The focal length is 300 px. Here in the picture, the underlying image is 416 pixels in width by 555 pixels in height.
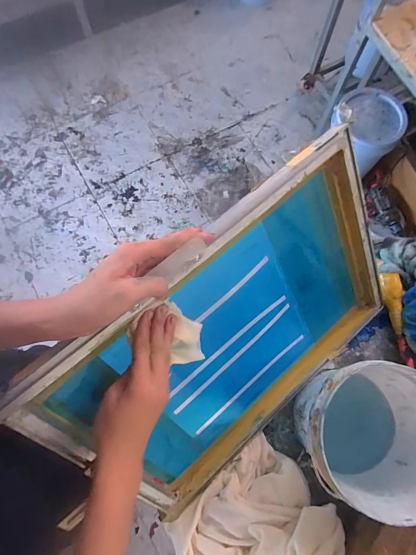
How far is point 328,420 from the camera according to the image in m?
0.63

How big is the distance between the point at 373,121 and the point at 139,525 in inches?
80.62

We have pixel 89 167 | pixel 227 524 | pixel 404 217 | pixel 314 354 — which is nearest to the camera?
pixel 227 524

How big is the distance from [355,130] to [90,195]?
1.39 m

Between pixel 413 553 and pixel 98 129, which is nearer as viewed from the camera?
pixel 413 553

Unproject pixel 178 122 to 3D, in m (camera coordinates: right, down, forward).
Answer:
(-0.177, -0.940, 1.915)

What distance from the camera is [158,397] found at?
1.216 feet

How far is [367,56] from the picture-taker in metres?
1.50

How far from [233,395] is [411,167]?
146.8 cm

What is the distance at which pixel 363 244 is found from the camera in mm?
554

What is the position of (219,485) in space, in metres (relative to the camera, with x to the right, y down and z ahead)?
(0.022, 0.383, 0.527)

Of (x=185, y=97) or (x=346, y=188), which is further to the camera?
(x=185, y=97)

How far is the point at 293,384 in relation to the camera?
588 mm

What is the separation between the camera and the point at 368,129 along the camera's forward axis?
1357mm

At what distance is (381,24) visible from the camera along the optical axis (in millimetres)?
1103

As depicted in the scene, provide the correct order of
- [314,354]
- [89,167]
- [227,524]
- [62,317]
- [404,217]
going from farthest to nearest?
[89,167]
[404,217]
[314,354]
[227,524]
[62,317]

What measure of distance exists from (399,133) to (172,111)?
126.1cm

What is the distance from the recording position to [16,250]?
166.0 cm

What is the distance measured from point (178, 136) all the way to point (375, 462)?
187.2cm

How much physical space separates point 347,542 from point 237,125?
6.539ft

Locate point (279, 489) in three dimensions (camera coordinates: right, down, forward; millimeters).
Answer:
(126, 373, 501)

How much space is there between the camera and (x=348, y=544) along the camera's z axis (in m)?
0.48

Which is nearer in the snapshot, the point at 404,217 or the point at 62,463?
the point at 62,463
